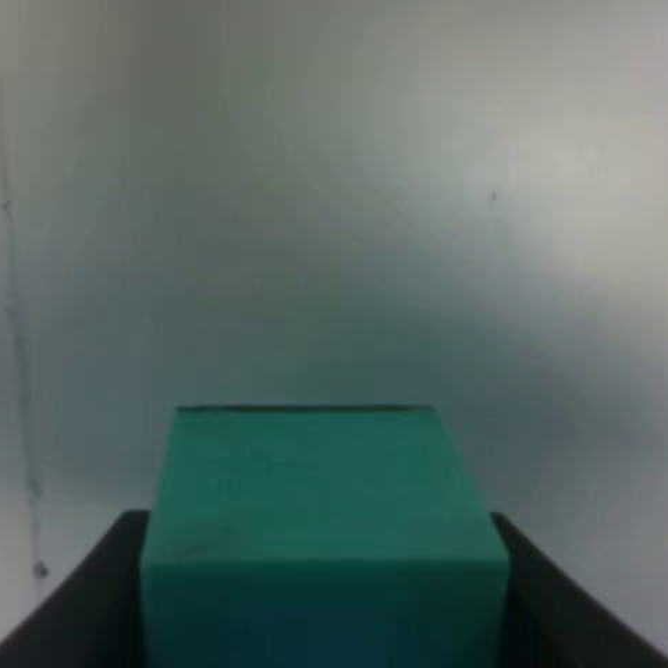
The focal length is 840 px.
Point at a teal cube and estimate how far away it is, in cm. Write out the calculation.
Pixel: (327, 539)
Edges: (148, 538), (498, 538)
Apparent size = 498 − 148 = 350 px
True size ≈ 4.2 cm
Distance from the camera = focal length × true size / apparent size = 840 × 4.2 / 350 = 10.1 cm
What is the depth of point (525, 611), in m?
0.094
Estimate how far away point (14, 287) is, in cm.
12.8
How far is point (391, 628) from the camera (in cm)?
9.9
